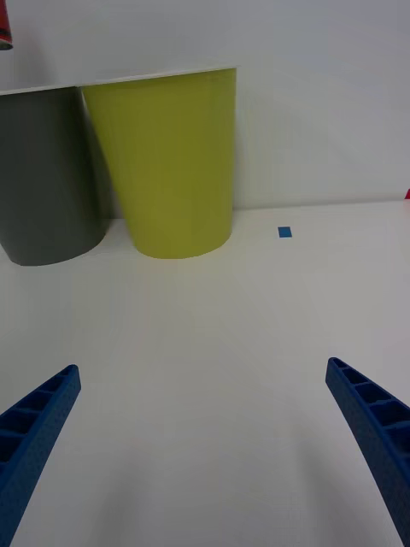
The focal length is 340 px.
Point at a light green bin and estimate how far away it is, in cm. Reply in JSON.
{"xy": [166, 162], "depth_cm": 40.8}
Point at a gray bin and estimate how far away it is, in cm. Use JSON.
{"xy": [42, 172], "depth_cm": 45.6}
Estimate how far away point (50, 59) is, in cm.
53.5
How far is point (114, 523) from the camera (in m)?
0.216
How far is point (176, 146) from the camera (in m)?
0.394
